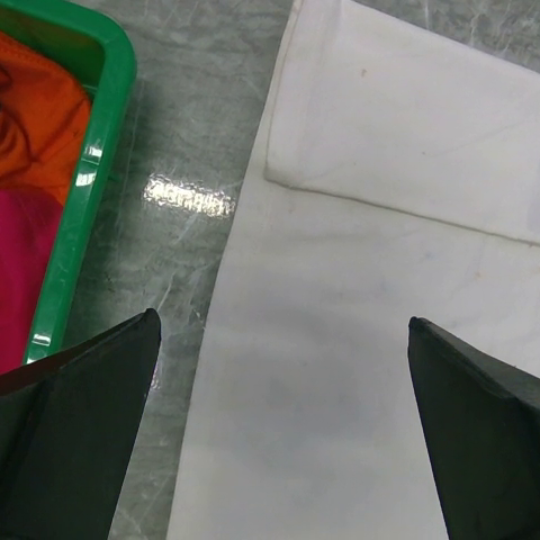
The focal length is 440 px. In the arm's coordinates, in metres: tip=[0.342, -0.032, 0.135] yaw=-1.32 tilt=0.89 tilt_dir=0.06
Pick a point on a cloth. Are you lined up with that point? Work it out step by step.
Cloth: at (15, 111)
Going straight down, the gripper lands at: (245, 299)
Offset right in the image ≈ -0.120 m
Offset up in the image ≈ 0.097 m
Image right, in the arm's axes = (cos(yaw), sin(yaw)) = (cos(-1.32), sin(-1.32)) = (0.248, -0.969)
Image up, in the arm's axes = (-sin(yaw), cos(yaw)) = (0.969, 0.248)
Move = offset right × image right + offset up × image up = -0.120 × (0.248, -0.969) + 0.097 × (0.969, 0.248) = (0.064, 0.140) m
Goal = tip + move = (0.342, -0.032) + (0.064, 0.140) = (0.406, 0.108) m
Distance to move = √(0.064² + 0.140²) = 0.154 m
Lined up (within 0.02 m)? 0.154 ≥ 0.02, so no
